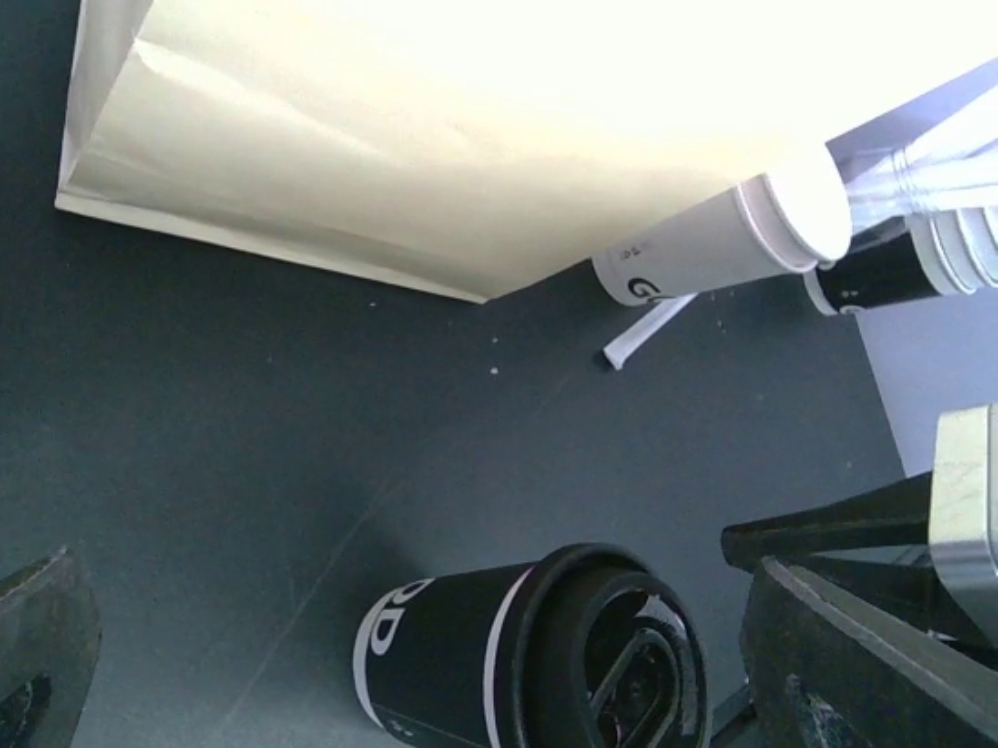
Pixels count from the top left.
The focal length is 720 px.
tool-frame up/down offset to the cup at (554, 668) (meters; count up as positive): -0.098
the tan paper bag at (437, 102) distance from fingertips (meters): 0.151
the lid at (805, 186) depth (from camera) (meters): 0.377
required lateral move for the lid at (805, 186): right
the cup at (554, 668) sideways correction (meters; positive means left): -0.038
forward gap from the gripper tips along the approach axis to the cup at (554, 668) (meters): 0.074
